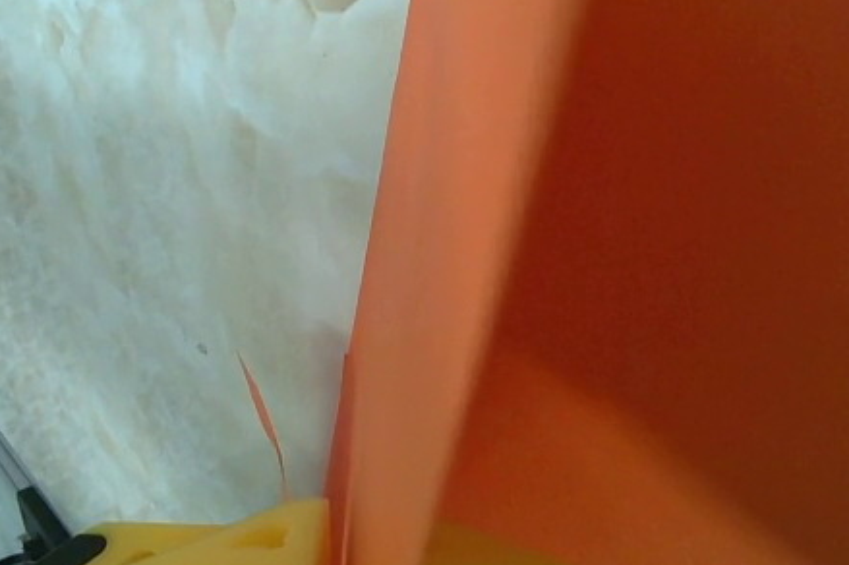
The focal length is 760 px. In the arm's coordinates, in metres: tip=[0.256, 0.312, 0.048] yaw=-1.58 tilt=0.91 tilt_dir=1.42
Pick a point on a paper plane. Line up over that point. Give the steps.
Paper plane: pixel (687, 256)
Where the gripper would land: (508, 444)
Offset right in the image ≈ 0.022 m
Offset up in the image ≈ 0.035 m
Image right, in the arm's axes = (cos(yaw), sin(yaw)) = (cos(-1.58), sin(-1.58)) = (-0.009, -1.000)
Image up, in the arm's axes = (-sin(yaw), cos(yaw)) = (1.000, -0.009)
Move = offset right × image right + offset up × image up = 0.022 × (-0.009, -1.000) + 0.035 × (1.000, -0.009) = (0.035, -0.022) m
New position = tip + move = (0.256, 0.312) + (0.035, -0.022) = (0.291, 0.290) m
Length of the move = √(0.035² + (-0.022)²) = 0.041 m
Lined up before moving (within 0.02 m)? 0.041 ≥ 0.02, so no
